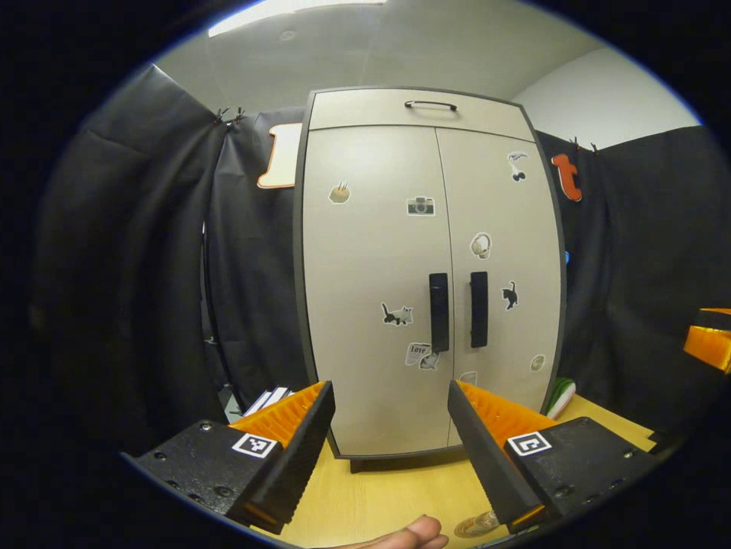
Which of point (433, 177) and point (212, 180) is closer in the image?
point (433, 177)

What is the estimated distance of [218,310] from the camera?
27.40 inches

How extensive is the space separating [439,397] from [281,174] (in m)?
0.817

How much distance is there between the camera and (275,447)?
66mm

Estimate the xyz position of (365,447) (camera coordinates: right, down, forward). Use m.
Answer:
(-0.011, 0.399, 0.381)

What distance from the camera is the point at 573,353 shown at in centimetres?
67.0

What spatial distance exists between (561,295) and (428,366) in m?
0.306

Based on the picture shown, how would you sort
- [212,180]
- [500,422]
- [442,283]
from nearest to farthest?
1. [500,422]
2. [442,283]
3. [212,180]

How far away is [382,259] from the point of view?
36.8 centimetres

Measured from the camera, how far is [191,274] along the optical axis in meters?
0.620

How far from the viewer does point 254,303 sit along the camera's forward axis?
73.7 cm

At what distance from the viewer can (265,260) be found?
29.23 inches

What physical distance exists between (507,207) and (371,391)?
43.8 centimetres

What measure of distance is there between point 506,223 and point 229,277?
0.782m

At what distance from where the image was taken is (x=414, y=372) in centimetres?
36.8

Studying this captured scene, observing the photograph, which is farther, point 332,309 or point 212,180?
point 212,180

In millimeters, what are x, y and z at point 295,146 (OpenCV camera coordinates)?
(-256, -501, 711)

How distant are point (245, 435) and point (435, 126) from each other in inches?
21.03

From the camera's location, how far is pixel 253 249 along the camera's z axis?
735mm

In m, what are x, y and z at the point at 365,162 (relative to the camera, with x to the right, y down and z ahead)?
(-0.005, -0.214, 0.373)

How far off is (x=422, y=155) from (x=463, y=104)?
9.15 inches

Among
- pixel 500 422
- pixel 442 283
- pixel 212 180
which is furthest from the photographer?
pixel 212 180

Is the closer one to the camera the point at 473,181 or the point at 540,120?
the point at 473,181
